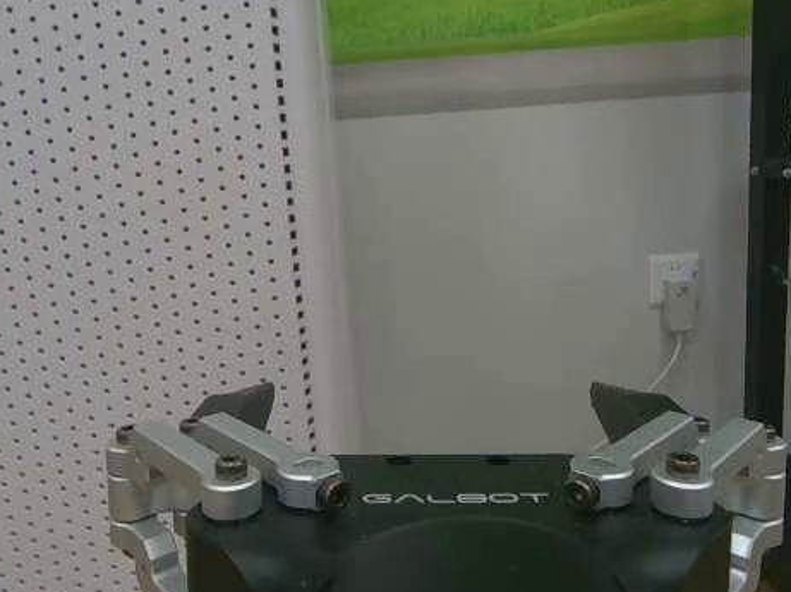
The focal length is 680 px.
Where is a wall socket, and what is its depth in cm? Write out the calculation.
Position in the image: (664, 266)
Edge pixels: (651, 280), (699, 280)
Apparent size = 699 − 651 = 48 px
True size ≈ 7.6 cm
Distance = focal length × true size ÷ apparent size = 680 × 7.6 ÷ 48 = 107.7 cm
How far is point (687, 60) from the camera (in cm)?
105.6
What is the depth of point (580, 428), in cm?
116.1
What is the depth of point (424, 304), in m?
1.123
